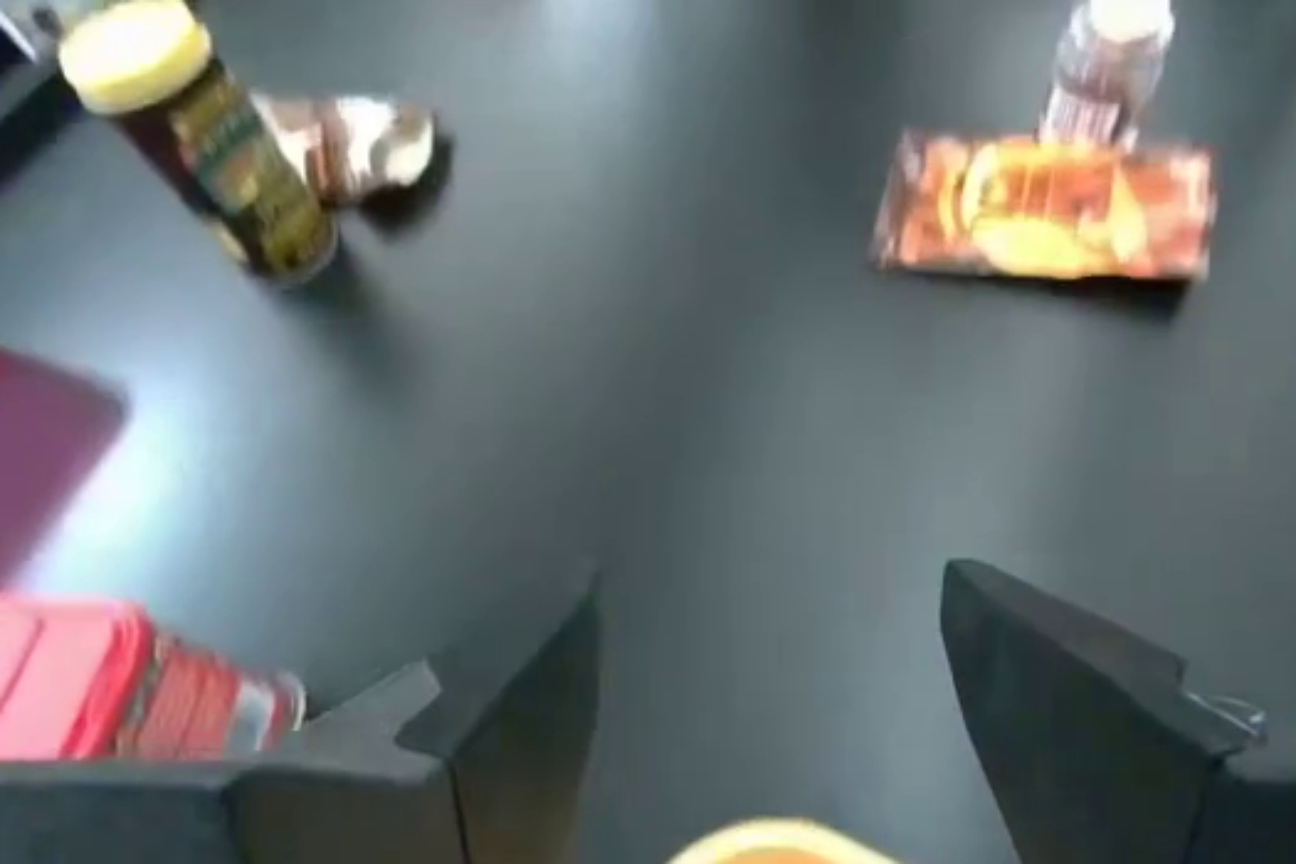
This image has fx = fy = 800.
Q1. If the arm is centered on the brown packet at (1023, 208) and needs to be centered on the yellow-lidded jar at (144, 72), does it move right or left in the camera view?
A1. left

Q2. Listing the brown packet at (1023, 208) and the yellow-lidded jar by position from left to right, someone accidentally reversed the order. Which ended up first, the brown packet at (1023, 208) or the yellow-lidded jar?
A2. the brown packet

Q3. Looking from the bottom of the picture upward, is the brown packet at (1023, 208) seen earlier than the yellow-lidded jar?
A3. yes

